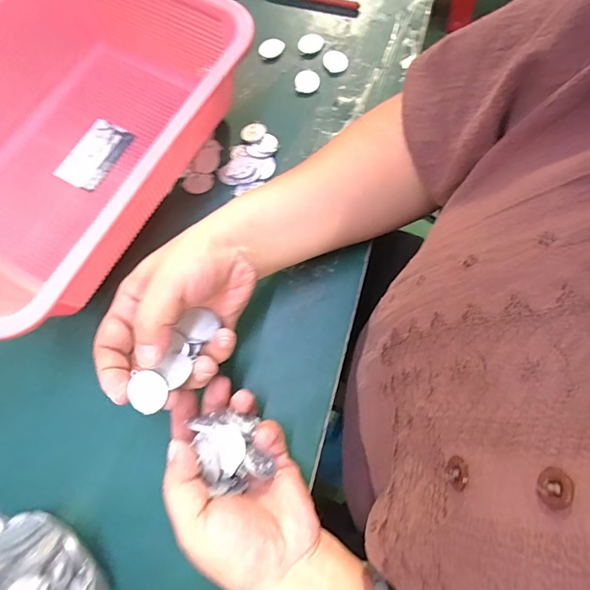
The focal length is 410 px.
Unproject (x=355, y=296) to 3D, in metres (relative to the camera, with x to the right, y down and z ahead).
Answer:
(0.050, 0.001, 0.334)

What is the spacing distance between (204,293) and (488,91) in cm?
20.1

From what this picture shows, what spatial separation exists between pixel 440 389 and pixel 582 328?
0.06 meters

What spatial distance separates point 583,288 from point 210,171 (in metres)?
0.30

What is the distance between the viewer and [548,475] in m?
0.15

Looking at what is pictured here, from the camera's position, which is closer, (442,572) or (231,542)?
(442,572)

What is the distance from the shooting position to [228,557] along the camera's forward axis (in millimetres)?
221

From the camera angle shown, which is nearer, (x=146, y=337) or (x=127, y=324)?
(x=146, y=337)

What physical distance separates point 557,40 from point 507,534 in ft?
0.68

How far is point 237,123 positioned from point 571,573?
1.243 feet

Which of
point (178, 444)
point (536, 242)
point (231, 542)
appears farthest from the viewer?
point (178, 444)

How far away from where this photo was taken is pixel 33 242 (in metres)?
0.35

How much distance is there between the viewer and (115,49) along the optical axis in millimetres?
387

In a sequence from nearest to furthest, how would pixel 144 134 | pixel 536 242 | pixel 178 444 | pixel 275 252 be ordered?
pixel 536 242 < pixel 178 444 < pixel 275 252 < pixel 144 134

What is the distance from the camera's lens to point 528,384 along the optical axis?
161mm

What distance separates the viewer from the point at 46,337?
13.13 inches

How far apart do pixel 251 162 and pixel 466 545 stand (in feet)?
1.03

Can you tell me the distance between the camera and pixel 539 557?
141 mm

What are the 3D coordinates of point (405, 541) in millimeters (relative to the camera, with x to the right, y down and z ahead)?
(51, 114, 193)

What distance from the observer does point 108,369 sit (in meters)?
0.25

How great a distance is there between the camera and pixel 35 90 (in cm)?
40.0

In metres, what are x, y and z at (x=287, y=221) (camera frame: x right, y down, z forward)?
(-0.005, -0.050, 0.274)

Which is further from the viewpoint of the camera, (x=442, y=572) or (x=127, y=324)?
(x=127, y=324)
